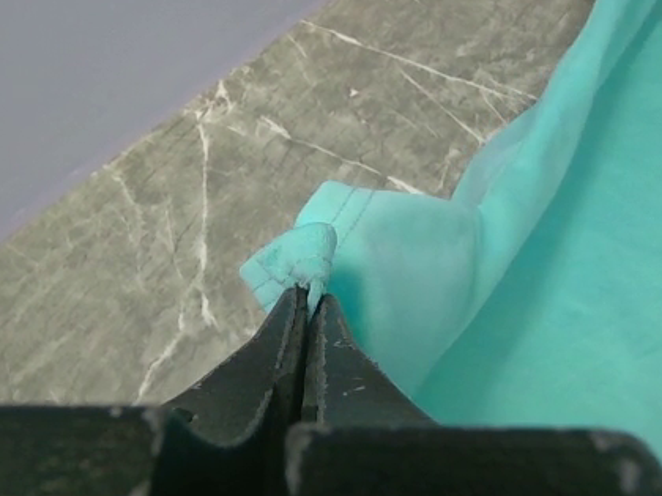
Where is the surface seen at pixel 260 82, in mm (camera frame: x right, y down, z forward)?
(-52, -124, 460)

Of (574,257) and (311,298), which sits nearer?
(311,298)

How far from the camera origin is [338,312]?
13.0 centimetres

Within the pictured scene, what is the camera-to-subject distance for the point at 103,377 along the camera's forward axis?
0.350 meters

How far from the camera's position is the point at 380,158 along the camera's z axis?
0.402 metres

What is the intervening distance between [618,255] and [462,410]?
12.2 centimetres

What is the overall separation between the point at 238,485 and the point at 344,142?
1.237 ft

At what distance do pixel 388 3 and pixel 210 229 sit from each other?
0.239 meters

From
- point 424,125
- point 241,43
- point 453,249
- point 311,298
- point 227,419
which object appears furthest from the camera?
point 241,43

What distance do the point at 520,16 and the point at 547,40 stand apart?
3.3 cm

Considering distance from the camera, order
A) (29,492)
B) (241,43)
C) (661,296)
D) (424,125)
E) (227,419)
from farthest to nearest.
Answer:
1. (241,43)
2. (424,125)
3. (661,296)
4. (227,419)
5. (29,492)

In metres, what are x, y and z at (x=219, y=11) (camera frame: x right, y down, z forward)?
(-0.081, -0.173, 0.448)

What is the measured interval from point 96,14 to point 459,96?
0.797 feet

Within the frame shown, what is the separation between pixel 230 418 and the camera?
0.252 ft

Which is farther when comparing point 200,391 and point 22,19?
point 22,19

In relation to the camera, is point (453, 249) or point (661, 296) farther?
point (661, 296)

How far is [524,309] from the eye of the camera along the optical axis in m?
0.322

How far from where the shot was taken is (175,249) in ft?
1.277

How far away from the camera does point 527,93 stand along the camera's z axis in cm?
41.1

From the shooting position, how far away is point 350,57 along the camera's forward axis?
18.08 inches

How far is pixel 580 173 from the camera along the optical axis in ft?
1.200

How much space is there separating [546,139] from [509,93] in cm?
11.8

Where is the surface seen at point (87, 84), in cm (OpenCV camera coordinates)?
(-16.2, -10.9, 40.9)
